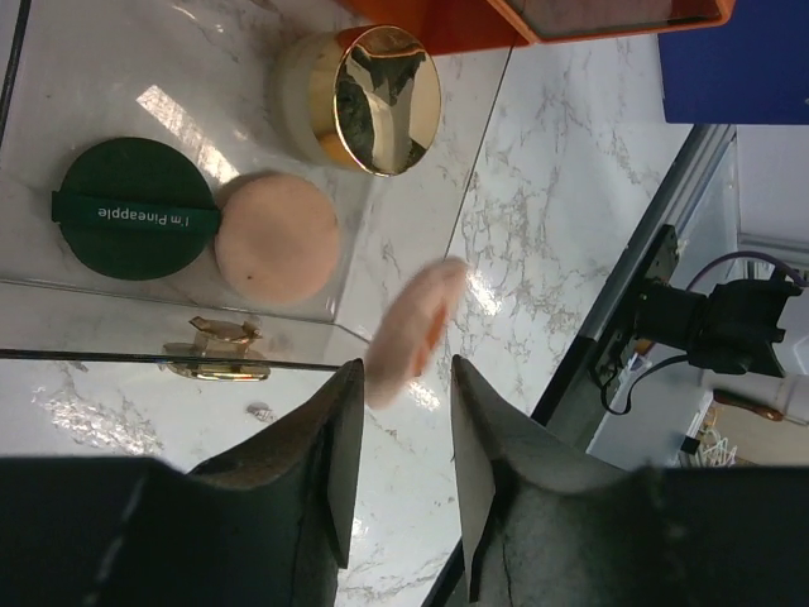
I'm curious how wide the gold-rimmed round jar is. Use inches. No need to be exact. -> 2
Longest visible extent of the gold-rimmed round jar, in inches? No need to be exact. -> 3
